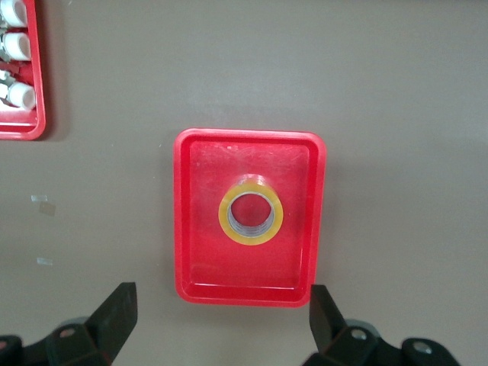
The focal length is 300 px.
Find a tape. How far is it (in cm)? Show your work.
Location: (248, 235)
Endpoints: (228, 190), (274, 235)
Apparent size = √((274 − 228)² + (235 − 190)²) = 64 px
True size ≈ 11.2 cm
Depth = focal length × true size ÷ apparent size = 300 × 11.2 ÷ 64 = 52.5 cm
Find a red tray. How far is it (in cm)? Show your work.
Location: (221, 270)
Endpoints: (244, 304), (250, 130)
Apparent size = √((250 − 244)² + (304 − 130)²) = 174 px
True size ≈ 32.8 cm
Depth = focal length × true size ÷ apparent size = 300 × 32.8 ÷ 174 = 56.6 cm
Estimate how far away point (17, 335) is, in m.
0.625
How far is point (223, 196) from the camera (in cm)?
55.6
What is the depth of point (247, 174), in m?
0.548
